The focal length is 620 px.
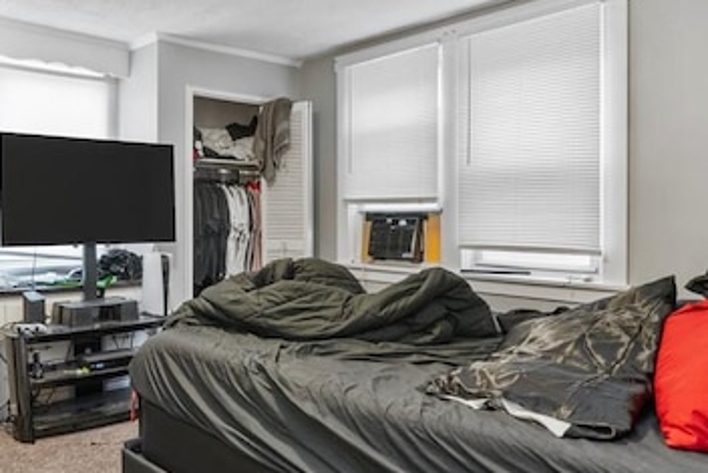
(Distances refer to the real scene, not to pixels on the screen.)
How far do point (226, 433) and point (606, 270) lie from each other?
2.51 metres

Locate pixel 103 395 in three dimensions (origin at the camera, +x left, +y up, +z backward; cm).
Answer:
(162, -103, -376)

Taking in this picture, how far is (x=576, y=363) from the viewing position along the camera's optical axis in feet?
5.52

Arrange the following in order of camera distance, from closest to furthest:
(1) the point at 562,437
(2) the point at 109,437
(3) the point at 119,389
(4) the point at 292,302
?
(1) the point at 562,437 → (4) the point at 292,302 → (2) the point at 109,437 → (3) the point at 119,389

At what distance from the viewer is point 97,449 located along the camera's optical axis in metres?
3.12

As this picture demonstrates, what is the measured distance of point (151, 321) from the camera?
3.74 m

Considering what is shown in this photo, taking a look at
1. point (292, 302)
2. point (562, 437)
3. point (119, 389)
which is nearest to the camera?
point (562, 437)

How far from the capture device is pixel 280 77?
5.13 meters

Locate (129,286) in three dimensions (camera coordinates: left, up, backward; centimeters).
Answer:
(169, -38, -441)

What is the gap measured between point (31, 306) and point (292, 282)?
1987 mm

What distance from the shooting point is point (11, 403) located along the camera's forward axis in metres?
3.26

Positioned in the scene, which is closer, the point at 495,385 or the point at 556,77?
the point at 495,385

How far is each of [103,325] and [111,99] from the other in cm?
193

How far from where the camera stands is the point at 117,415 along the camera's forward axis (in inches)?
139

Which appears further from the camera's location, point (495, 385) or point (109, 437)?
point (109, 437)

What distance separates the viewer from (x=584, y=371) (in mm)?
1637

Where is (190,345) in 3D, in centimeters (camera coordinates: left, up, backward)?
(61, -40, -219)

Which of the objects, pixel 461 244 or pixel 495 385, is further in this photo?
pixel 461 244

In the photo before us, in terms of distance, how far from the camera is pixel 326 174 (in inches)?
202

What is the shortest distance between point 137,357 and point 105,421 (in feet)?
4.66

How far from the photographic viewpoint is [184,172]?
14.2 feet

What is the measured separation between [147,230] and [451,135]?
211 centimetres

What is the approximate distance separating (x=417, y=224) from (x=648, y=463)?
10.6ft
